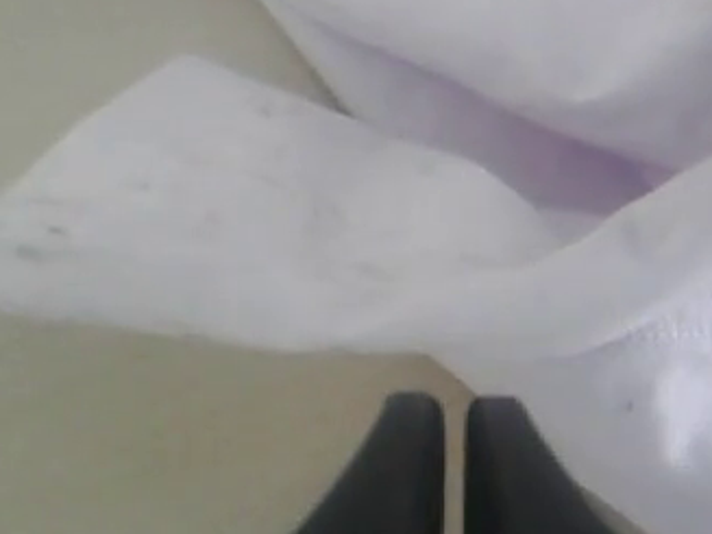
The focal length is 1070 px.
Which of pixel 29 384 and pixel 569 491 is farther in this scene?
pixel 29 384

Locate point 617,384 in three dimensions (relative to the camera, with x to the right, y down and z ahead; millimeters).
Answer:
(53, 24, 212)

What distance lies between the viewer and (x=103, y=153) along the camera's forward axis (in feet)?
0.665

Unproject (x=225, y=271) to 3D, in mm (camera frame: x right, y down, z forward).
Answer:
(-24, 1, 204)

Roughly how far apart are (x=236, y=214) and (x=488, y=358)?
0.186 ft

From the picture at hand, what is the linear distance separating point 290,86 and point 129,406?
0.069 meters

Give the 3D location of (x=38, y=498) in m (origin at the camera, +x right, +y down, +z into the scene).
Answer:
(-0.054, 0.040, 0.195)

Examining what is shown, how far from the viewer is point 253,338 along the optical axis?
0.676ft

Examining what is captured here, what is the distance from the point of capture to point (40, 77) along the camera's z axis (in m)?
0.203

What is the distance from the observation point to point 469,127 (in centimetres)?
21.7

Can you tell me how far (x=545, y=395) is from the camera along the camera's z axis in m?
0.214

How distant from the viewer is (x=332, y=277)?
0.208 meters

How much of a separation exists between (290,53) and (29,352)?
0.245 ft

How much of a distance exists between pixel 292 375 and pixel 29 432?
4.7cm

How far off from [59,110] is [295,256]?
0.050 metres

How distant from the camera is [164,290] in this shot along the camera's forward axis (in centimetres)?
20.2

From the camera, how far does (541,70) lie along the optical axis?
21.2 centimetres

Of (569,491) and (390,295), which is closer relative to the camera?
(569,491)

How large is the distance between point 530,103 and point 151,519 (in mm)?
107

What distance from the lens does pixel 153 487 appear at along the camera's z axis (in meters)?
0.200
